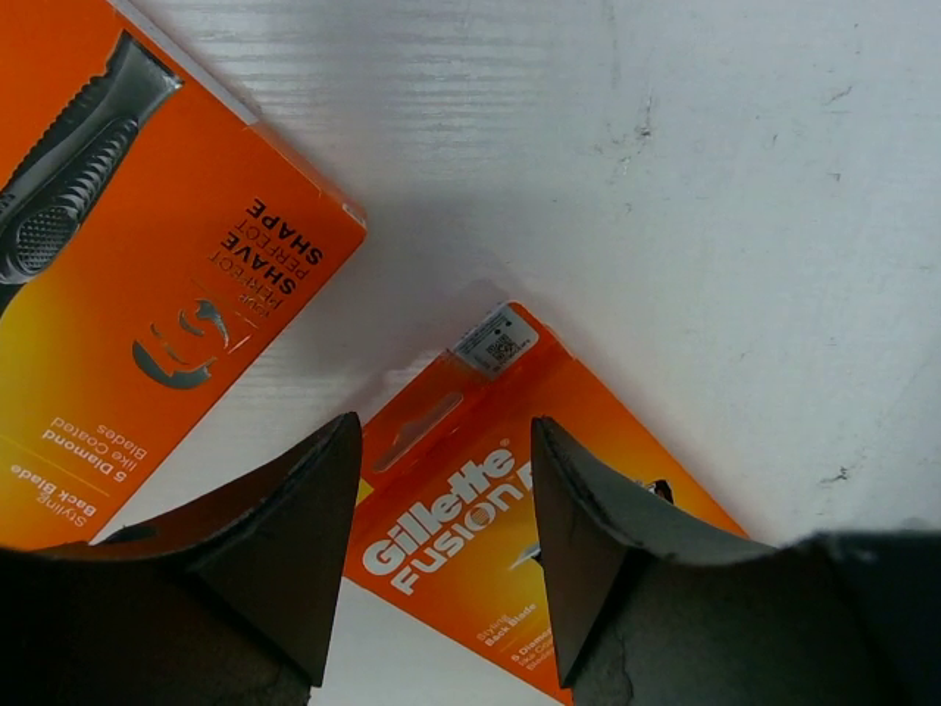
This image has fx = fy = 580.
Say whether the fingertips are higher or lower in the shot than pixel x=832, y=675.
higher

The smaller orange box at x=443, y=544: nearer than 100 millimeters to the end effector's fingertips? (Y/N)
Y

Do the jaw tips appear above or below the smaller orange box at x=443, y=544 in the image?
above

